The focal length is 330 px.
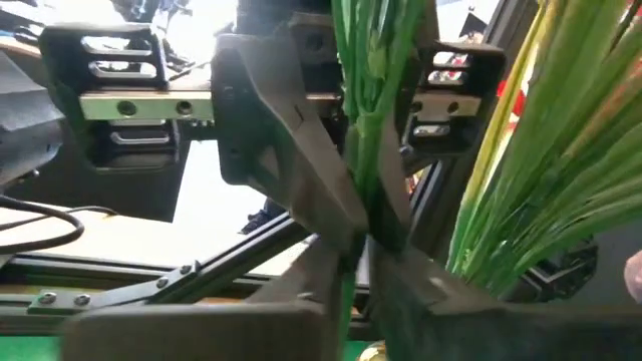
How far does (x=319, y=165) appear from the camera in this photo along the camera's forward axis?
0.104m

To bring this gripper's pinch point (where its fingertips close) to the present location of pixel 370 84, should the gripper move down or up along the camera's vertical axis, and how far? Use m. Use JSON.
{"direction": "up", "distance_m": 0.046}

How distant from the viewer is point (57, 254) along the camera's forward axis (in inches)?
10.87

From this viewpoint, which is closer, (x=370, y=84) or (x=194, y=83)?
(x=370, y=84)

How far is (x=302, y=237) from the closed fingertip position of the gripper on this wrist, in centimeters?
16.1

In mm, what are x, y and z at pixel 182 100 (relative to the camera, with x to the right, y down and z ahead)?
(-58, -34, 131)

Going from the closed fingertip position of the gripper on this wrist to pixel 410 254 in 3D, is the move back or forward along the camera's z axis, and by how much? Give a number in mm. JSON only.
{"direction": "back", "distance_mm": 30}

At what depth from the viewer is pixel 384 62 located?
8.6cm

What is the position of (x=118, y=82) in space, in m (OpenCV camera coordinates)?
(-0.081, -0.040, 0.127)

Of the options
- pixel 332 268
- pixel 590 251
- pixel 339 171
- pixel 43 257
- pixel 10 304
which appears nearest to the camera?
pixel 332 268

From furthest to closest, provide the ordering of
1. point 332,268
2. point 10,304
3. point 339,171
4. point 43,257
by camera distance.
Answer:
point 43,257, point 10,304, point 339,171, point 332,268

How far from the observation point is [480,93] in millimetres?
169

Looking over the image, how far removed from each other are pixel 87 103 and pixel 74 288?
0.225 metres

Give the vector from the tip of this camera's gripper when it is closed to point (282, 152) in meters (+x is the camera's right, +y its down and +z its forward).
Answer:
(-0.025, -0.030, 0.008)

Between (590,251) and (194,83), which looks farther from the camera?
(590,251)

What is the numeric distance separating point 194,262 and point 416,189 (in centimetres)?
20.3

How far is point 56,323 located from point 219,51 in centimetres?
23.6

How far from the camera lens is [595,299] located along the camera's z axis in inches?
16.11

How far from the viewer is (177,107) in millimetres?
133

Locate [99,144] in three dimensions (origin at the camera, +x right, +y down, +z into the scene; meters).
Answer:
(-0.091, -0.016, 0.130)

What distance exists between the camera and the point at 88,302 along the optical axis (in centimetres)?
23.5

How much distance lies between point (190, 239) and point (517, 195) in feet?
1.201

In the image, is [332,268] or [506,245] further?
[506,245]

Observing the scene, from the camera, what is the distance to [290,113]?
0.373 feet

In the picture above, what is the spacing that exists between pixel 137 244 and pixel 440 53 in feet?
1.150

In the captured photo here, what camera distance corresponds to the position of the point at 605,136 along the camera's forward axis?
10.9 centimetres

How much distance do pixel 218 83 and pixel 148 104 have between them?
0.099ft
